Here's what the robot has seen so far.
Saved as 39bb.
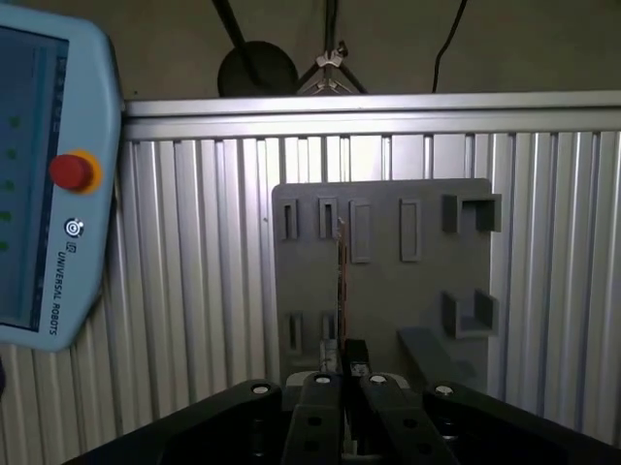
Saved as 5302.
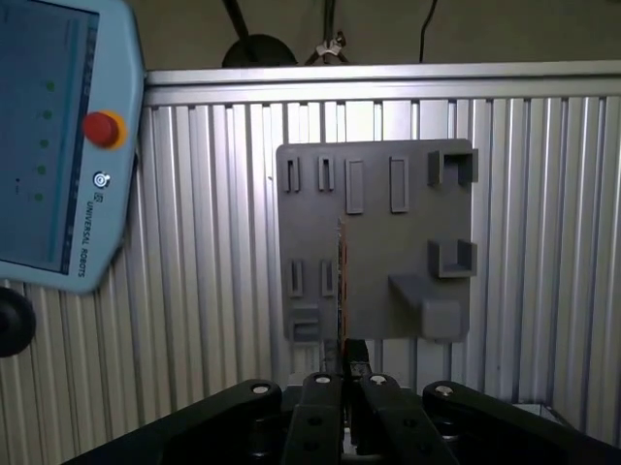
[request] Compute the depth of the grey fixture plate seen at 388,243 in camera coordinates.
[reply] 0.414 m
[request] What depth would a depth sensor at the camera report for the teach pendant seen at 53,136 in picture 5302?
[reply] 0.377 m
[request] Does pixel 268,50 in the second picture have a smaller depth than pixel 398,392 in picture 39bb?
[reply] no
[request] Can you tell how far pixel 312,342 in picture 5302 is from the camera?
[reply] 0.428 m
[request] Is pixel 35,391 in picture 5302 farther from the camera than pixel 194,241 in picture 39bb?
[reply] yes
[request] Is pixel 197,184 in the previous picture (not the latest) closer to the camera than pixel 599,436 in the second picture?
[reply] yes
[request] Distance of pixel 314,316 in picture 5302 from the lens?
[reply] 0.396 m
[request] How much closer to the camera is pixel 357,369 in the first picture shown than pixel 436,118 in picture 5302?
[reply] 0.274 m
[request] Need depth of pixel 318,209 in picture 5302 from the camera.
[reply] 0.410 m
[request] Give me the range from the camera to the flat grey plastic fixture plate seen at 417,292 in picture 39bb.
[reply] 0.370 m
